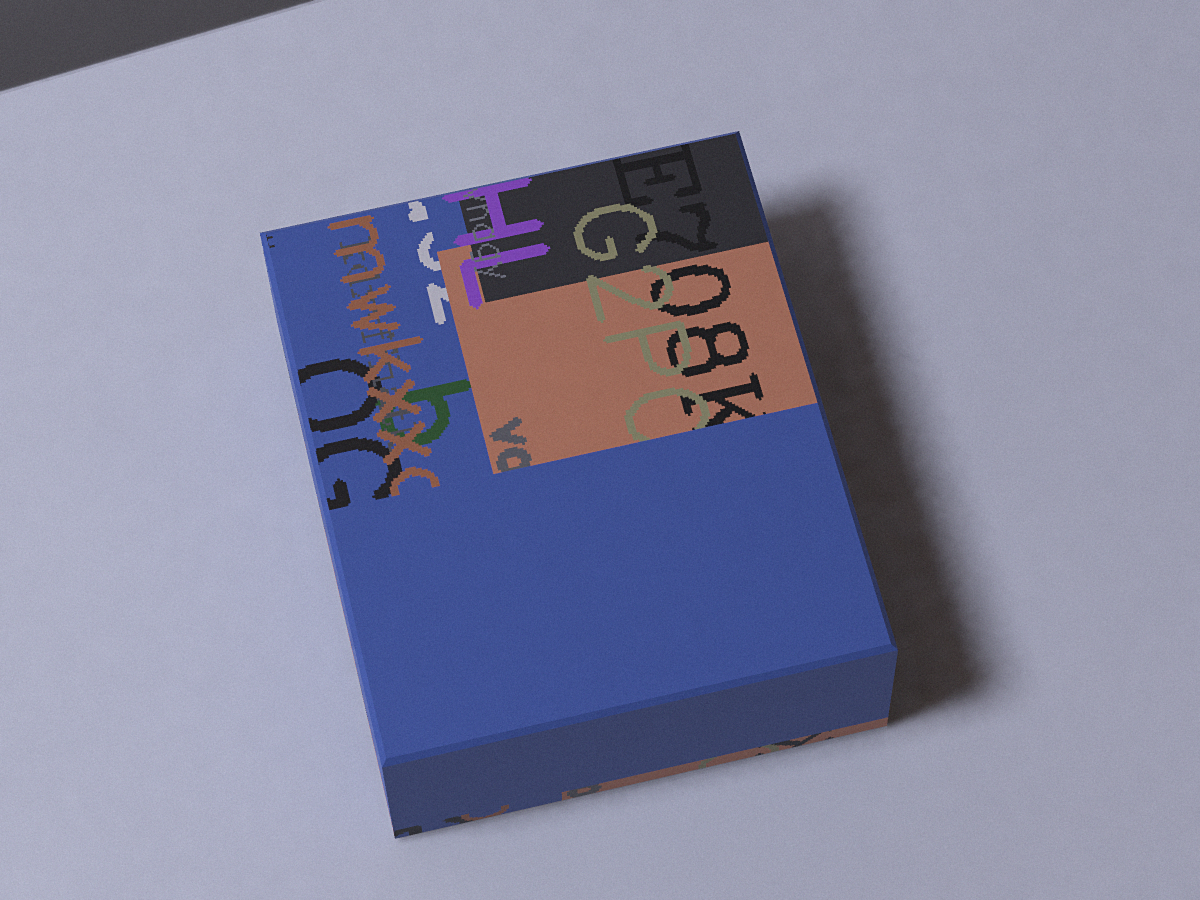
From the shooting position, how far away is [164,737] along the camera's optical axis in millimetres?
503

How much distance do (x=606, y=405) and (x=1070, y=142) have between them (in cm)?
9.7

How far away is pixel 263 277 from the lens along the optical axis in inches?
21.15

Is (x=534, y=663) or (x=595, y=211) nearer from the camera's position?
(x=534, y=663)

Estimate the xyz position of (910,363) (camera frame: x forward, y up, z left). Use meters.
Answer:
(0.529, 0.013, -0.046)

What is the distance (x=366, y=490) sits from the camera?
1.604 feet

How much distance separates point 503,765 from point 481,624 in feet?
0.064

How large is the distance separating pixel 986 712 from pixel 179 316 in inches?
5.32

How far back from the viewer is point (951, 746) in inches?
19.70

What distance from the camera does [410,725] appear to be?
0.473 m

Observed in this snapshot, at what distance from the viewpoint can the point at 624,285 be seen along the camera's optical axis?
0.503 metres

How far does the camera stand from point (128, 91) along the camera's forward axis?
0.553 m

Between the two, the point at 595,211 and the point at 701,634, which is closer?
the point at 701,634

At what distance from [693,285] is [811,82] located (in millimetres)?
62

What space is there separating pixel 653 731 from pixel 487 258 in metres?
0.074

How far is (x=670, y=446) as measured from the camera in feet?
1.613

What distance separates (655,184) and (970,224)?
0.185ft

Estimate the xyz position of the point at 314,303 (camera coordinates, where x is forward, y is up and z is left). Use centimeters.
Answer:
(50.3, 2.1, 4.1)

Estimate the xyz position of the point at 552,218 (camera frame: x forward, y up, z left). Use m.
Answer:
(0.509, 0.033, 0.007)

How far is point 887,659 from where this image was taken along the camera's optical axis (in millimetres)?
480
